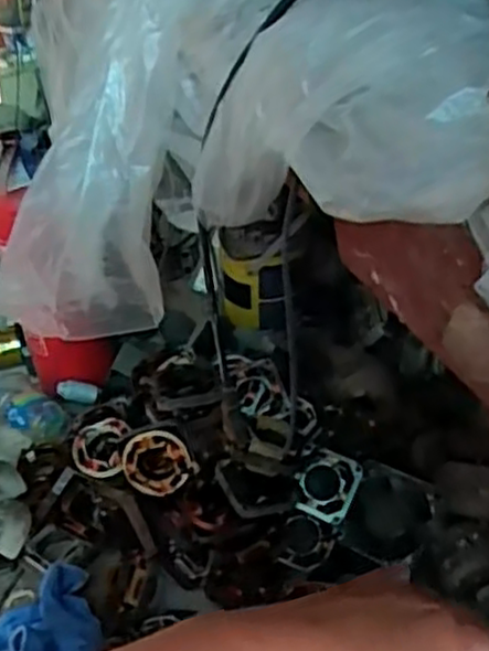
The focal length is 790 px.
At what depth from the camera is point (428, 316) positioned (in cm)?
46.9

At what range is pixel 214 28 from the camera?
0.54 m

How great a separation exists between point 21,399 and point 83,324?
52.0 centimetres

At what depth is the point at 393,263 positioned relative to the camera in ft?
1.61

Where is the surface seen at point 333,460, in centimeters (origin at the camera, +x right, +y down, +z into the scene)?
(11.0, 16.7, 97.2)

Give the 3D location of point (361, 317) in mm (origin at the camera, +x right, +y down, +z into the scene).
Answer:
(183, -12, 1244)

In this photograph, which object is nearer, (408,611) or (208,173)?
(408,611)

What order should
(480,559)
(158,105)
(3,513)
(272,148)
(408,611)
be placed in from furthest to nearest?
(3,513) → (480,559) → (158,105) → (272,148) → (408,611)

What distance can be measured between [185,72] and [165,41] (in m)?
0.03

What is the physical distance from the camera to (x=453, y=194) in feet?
1.15

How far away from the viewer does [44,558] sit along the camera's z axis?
1.00m

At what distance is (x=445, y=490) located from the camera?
95.7cm

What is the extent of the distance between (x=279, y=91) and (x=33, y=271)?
0.29 meters

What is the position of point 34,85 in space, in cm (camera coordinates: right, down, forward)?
(-52.2, -59.5, 198.6)

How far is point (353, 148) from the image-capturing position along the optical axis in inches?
15.52

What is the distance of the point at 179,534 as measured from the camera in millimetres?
915

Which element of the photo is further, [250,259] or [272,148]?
[250,259]

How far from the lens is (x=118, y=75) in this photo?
606 mm

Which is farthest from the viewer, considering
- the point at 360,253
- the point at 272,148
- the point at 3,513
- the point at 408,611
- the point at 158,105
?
the point at 3,513

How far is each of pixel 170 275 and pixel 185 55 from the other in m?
0.88

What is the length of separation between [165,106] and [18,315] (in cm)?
21.5

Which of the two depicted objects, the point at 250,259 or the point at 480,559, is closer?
the point at 480,559

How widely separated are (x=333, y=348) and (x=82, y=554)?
19.01 inches
